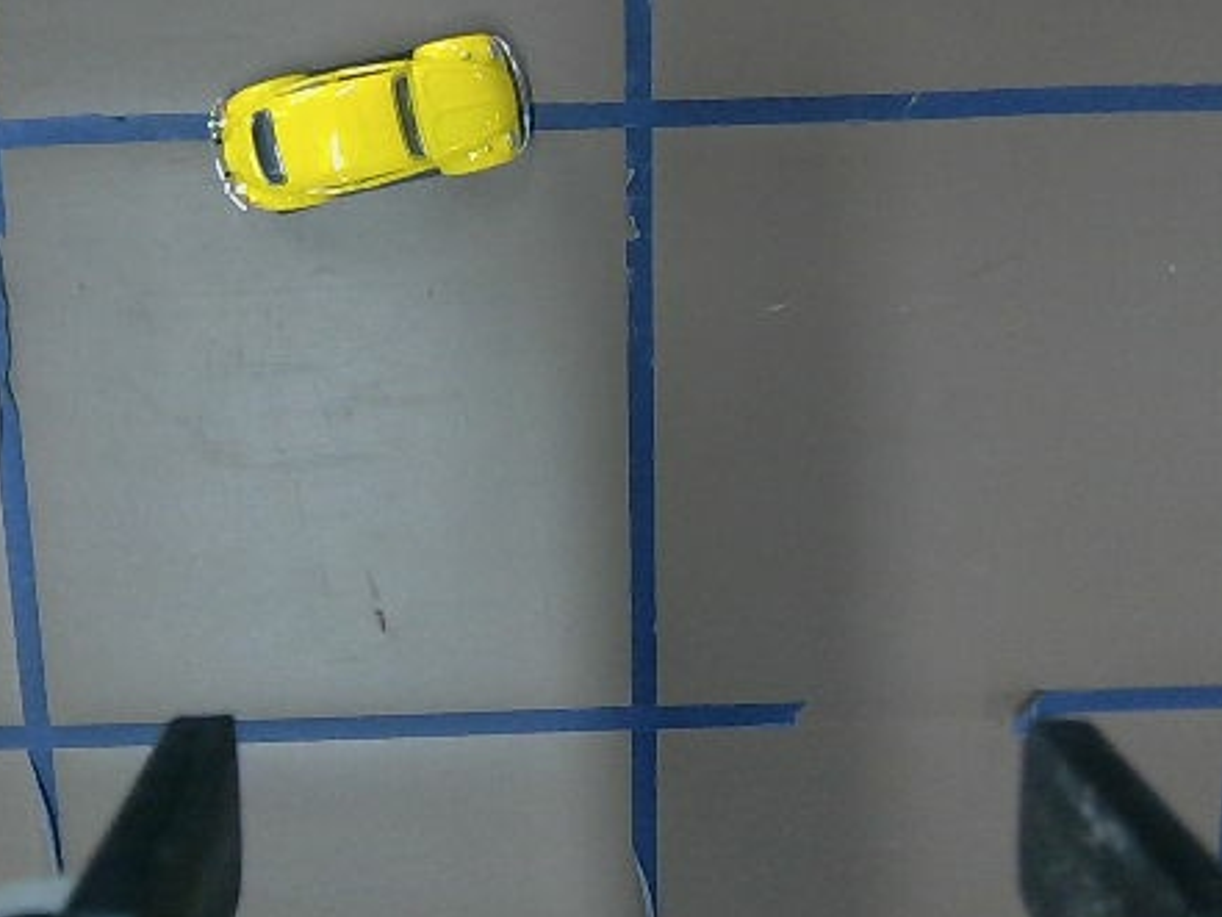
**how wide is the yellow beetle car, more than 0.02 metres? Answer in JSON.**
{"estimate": true}

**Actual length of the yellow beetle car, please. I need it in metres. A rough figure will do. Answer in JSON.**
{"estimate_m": 0.12}

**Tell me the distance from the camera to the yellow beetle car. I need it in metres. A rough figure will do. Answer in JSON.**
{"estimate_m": 0.45}

